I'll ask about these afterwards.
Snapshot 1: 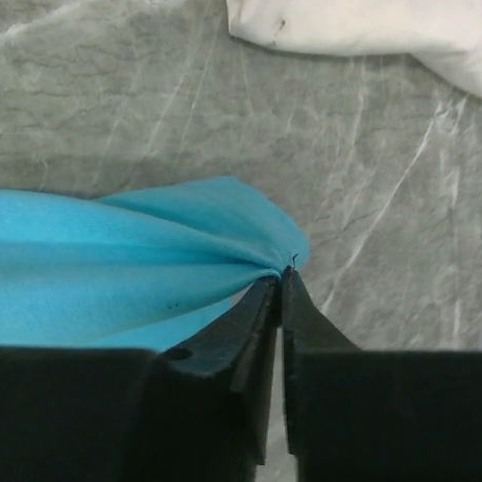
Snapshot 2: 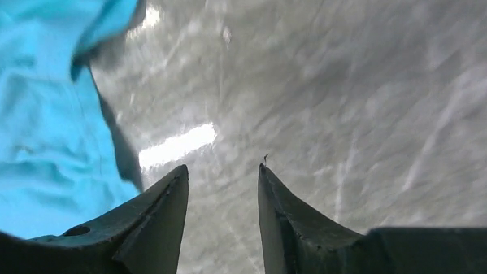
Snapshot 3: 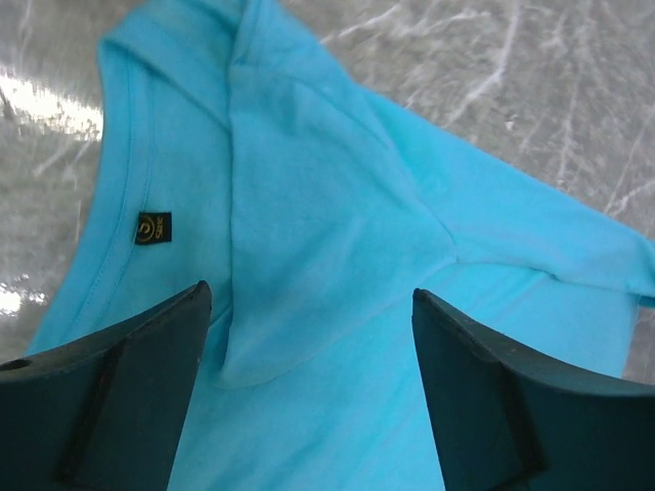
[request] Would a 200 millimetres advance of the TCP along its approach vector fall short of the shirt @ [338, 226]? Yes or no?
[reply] No
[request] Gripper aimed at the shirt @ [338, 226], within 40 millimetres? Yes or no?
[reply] No
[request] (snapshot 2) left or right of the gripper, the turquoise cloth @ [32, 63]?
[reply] The turquoise cloth @ [32, 63]? left.
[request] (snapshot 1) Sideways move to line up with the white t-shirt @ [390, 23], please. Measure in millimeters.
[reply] Just about 57 millimetres right.
